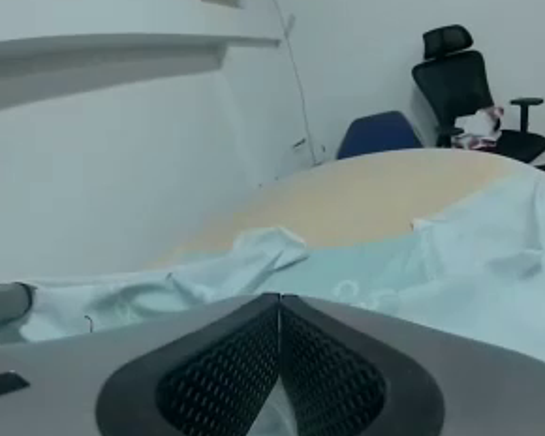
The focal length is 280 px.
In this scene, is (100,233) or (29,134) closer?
(29,134)

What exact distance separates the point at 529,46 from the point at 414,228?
5.903 ft

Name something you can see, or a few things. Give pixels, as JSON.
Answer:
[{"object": "tablecloth", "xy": [482, 262]}]

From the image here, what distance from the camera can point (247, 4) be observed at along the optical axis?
142.5 cm

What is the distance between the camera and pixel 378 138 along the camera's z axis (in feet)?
3.990

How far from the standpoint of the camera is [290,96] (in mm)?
1910

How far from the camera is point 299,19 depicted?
1.694m

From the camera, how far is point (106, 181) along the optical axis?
938mm

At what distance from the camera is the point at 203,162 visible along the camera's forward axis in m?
1.350

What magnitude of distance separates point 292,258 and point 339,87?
5.576ft

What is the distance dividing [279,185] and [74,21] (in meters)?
0.885

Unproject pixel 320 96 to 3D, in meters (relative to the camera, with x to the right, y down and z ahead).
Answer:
(0.353, -0.885, 1.940)

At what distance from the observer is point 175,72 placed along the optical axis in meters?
1.189

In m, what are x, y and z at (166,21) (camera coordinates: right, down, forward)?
(-0.456, -0.780, 0.950)

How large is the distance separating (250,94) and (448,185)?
1.315m

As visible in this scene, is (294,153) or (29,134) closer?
(29,134)

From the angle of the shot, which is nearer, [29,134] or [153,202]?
[29,134]

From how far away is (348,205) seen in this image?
2.260ft
